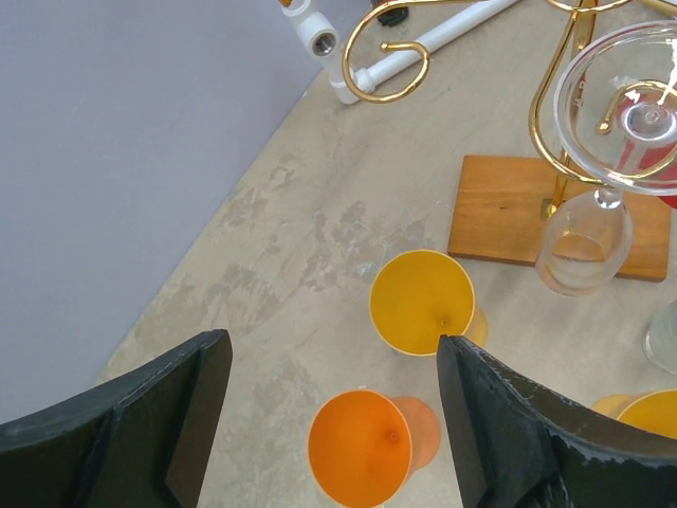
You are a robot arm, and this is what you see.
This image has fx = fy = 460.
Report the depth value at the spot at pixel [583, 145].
16.4 centimetres

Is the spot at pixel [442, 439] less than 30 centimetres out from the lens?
No

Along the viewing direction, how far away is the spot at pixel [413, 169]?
56.9 centimetres

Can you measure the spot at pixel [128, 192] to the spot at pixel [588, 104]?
51.3 centimetres

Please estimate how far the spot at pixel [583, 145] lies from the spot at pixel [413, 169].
41.0 centimetres

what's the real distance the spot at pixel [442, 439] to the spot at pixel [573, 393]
14.0 centimetres

